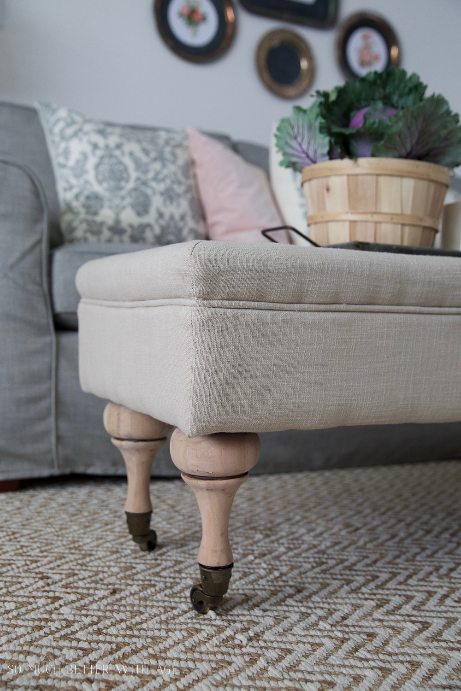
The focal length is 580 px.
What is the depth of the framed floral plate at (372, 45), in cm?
268.6
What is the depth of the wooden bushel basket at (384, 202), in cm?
84.4
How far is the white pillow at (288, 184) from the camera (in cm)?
167.2
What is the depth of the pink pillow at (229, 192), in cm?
165.6
